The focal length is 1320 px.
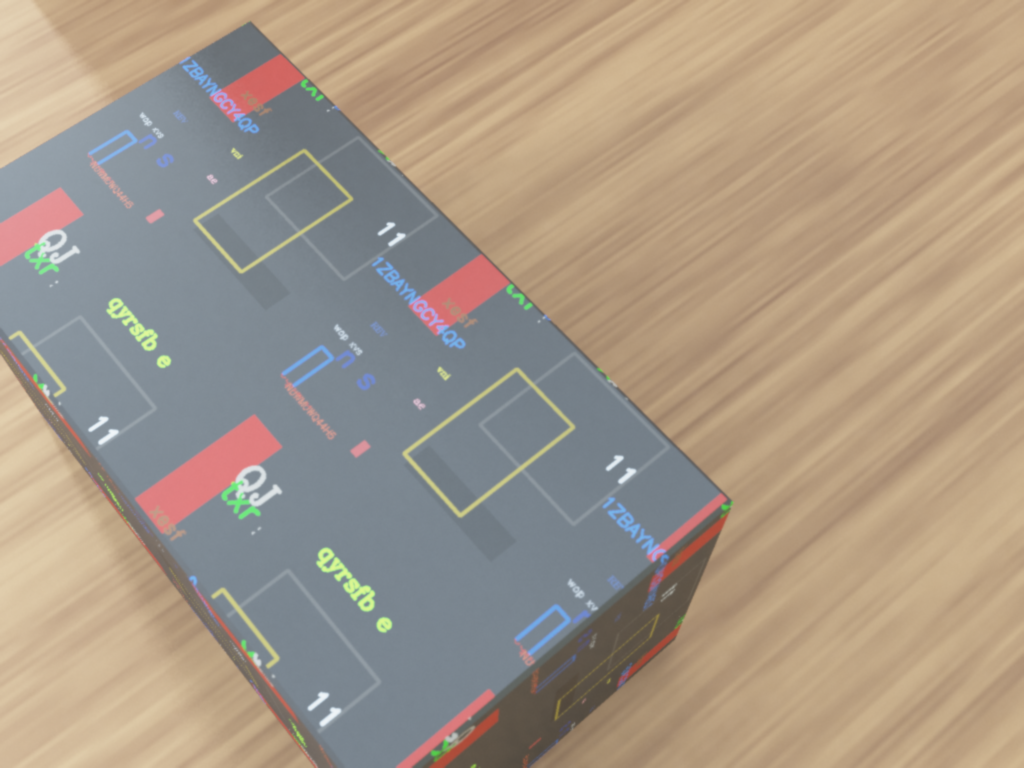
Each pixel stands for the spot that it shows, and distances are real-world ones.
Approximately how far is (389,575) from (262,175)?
74 millimetres

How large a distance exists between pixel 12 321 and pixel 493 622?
9.0cm

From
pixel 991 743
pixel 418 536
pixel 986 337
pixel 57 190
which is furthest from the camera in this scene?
pixel 986 337

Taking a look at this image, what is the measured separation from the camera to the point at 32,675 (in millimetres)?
253

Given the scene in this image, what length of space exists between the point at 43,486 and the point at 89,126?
0.083 metres

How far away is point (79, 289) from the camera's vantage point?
210mm

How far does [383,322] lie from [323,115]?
1.69 inches

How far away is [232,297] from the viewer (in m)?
0.210

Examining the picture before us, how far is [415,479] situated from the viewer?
0.196m

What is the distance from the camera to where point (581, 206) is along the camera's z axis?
30.6cm

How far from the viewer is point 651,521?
0.634 ft

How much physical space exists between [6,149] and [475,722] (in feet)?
0.658

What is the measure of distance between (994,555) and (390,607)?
5.53 inches

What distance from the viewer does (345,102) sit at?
0.319 meters

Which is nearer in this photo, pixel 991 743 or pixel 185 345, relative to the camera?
pixel 185 345

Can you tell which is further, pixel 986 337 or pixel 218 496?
pixel 986 337

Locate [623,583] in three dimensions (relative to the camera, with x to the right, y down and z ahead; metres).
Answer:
(0.016, 0.029, 0.189)

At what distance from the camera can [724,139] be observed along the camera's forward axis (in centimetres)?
31.5

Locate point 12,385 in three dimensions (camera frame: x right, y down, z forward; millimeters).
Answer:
(-107, 0, 282)

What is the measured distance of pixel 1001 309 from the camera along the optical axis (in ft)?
0.966

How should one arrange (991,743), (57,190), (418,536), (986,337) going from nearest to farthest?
(418,536) < (57,190) < (991,743) < (986,337)

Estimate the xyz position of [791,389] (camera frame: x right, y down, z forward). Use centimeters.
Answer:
(6.0, 0.1, 28.4)
